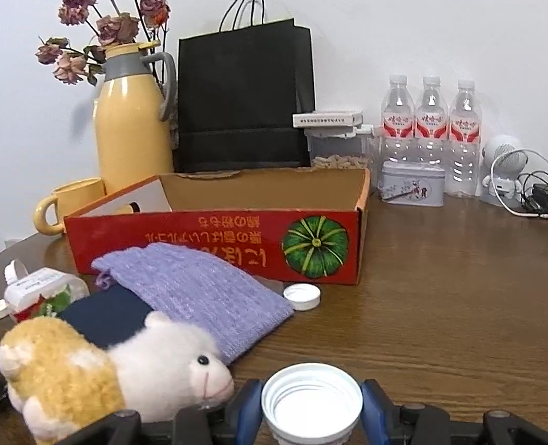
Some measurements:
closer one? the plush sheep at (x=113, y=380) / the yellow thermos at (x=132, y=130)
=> the plush sheep
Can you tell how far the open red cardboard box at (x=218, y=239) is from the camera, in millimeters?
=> 359 mm
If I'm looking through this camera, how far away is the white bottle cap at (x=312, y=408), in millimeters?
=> 117 mm
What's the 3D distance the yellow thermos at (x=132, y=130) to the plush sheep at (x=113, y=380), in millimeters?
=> 550 mm
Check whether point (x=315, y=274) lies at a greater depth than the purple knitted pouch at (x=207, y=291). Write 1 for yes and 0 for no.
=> 1
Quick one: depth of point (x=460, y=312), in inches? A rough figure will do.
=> 11 in
